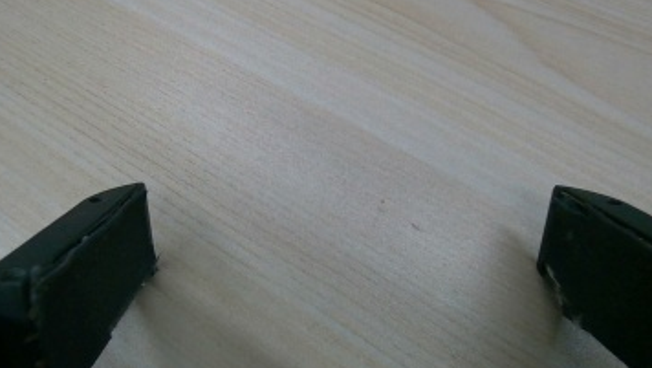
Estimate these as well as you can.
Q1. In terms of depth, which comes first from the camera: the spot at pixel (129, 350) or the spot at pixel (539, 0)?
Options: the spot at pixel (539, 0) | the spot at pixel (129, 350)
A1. the spot at pixel (129, 350)

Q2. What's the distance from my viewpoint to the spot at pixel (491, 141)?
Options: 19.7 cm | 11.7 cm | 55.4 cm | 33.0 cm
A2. 11.7 cm

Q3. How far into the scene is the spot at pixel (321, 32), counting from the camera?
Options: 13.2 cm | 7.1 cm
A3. 13.2 cm

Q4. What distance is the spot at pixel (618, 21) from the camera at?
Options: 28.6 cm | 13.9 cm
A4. 13.9 cm

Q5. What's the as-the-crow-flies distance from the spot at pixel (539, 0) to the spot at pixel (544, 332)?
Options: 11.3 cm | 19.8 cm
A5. 11.3 cm

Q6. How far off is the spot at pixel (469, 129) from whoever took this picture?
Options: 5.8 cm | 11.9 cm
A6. 11.9 cm

